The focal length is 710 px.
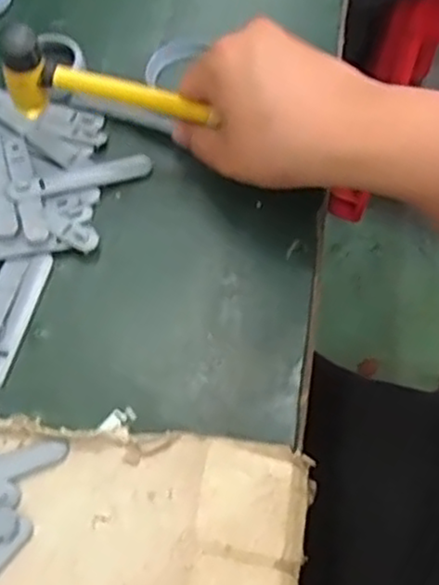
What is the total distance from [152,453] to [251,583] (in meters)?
0.08

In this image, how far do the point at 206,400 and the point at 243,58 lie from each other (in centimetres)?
18.8

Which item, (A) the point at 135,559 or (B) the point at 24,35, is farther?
(B) the point at 24,35

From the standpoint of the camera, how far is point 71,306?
16.90 inches

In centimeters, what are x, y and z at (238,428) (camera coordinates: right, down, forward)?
(1.1, 7.6, 39.1)

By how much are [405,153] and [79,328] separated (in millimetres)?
208

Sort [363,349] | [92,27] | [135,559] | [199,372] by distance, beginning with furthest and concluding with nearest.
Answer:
[363,349], [92,27], [199,372], [135,559]

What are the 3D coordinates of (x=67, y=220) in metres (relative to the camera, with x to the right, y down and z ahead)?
(-0.097, -0.046, 0.456)

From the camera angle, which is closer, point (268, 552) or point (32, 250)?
point (268, 552)

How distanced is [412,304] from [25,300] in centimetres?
93.4

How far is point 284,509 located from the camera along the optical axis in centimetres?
35.9

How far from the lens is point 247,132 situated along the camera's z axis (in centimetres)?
41.0

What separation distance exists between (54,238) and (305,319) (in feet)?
0.54

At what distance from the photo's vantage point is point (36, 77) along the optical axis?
0.44 m

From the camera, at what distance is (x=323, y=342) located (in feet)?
4.13

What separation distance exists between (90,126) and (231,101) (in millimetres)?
135

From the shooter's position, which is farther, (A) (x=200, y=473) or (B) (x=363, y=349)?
(B) (x=363, y=349)

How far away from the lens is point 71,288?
1.432 feet

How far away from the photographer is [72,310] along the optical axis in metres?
0.43

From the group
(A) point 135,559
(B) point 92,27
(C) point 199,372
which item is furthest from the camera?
(B) point 92,27

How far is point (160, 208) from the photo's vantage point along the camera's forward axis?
0.46 meters

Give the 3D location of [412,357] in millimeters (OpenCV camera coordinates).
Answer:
(328, 111, 1215)

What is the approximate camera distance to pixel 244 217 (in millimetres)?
459
